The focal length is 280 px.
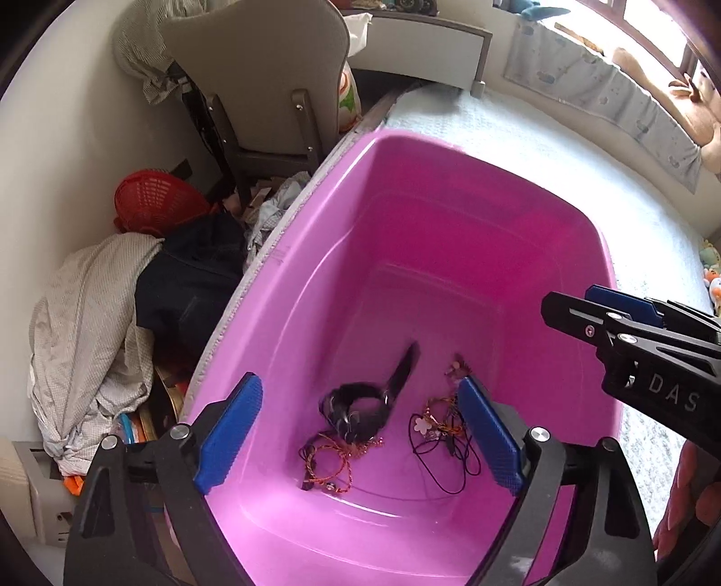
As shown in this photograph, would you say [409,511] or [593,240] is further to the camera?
[409,511]

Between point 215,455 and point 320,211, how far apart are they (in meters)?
0.15

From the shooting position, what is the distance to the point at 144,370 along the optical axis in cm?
46.9

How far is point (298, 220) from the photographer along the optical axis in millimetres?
165

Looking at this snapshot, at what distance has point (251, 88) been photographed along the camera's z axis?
0.45 meters

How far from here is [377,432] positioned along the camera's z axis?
27.6 centimetres

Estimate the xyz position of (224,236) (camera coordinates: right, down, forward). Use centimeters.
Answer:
(-33.8, -16.0, 61.3)

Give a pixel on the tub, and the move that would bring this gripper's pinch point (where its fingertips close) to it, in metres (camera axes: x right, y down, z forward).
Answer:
[451, 217], offset (0.096, -0.124, 0.141)

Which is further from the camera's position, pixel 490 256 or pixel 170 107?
pixel 170 107

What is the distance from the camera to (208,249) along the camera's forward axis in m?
0.57

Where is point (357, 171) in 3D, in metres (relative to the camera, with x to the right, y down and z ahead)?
(-0.003, -0.103, 0.203)

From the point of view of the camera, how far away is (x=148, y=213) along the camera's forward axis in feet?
1.93

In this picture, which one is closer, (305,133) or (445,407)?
(445,407)

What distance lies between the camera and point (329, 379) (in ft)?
0.98

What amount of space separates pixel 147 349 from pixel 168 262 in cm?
19.9

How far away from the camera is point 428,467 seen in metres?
0.26

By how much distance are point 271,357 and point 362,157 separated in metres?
0.17

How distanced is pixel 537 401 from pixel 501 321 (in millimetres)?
142
